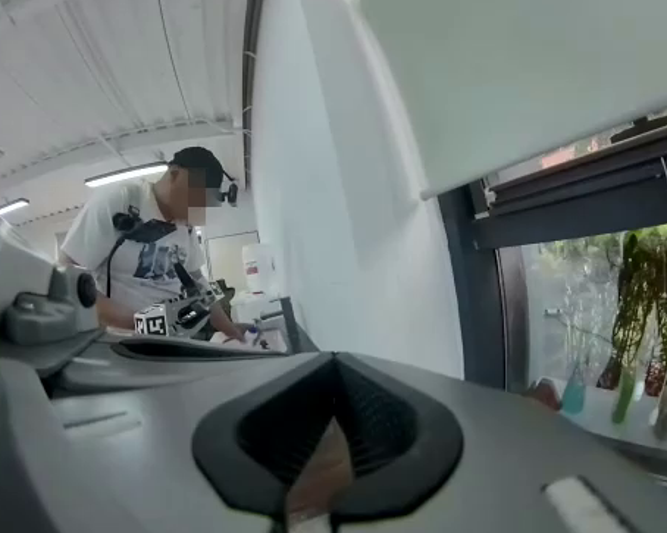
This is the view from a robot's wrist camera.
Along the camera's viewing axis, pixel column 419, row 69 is 0.327 m out.
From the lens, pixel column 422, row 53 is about 0.303 m away.
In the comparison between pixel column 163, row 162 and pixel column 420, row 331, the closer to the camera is pixel column 420, row 331.
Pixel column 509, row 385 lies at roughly 0.475 m from the camera.
